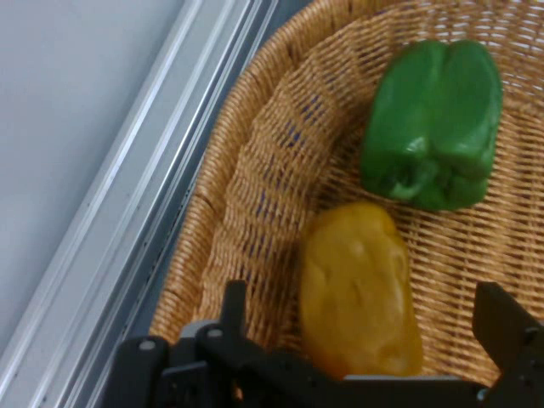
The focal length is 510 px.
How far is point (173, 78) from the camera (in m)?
0.439
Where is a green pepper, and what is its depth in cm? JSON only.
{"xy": [433, 127], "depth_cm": 24.4}
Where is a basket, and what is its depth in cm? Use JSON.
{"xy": [247, 187], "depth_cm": 28.2}
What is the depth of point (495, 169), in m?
0.299
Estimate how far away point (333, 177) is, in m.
0.312
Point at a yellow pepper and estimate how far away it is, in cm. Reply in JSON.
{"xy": [358, 289], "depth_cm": 23.6}
